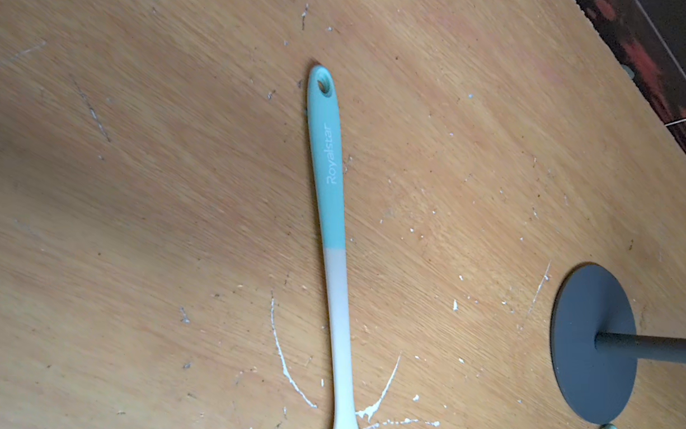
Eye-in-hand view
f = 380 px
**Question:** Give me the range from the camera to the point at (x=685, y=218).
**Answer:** 19.2 inches

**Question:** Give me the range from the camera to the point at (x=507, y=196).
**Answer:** 12.9 inches

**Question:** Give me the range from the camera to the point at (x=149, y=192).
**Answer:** 7.6 inches

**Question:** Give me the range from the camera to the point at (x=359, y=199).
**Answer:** 10.0 inches

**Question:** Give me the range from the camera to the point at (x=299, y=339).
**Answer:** 8.4 inches

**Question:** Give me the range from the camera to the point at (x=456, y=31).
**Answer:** 13.1 inches

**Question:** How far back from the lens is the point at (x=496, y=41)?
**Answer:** 14.0 inches

